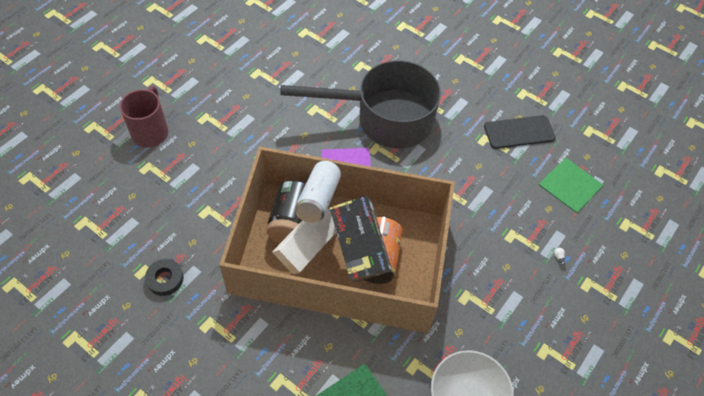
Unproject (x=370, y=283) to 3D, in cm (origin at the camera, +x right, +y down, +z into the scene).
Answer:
(3.5, 16.2, 129.9)

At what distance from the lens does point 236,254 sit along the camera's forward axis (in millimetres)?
1268

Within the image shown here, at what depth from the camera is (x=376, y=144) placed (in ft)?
4.846

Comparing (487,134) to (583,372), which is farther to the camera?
(487,134)

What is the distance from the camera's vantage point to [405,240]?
1.350m

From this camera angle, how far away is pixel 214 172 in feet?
4.674

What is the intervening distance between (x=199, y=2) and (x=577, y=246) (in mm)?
1061

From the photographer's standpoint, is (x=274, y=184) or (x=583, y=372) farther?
(x=274, y=184)

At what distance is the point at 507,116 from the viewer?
1.532 meters

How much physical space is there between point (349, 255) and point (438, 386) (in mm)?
274

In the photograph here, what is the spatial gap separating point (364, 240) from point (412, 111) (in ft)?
1.490

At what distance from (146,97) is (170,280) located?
409mm

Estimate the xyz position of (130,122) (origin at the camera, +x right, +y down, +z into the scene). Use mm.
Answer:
(-448, -152, 1387)

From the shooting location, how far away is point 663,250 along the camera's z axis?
1362 mm

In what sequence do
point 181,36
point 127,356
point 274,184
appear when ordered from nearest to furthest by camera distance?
point 127,356, point 274,184, point 181,36

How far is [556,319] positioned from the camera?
4.185 ft

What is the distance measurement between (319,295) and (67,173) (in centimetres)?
61.0

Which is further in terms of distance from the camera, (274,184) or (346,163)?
(274,184)

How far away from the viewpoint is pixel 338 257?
1326 millimetres

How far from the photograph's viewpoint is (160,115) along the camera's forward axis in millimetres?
1411

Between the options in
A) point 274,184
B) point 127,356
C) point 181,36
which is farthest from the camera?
point 181,36

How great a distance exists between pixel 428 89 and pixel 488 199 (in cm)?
28.0

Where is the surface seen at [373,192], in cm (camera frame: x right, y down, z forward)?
(4.3, -1.0, 136.2)
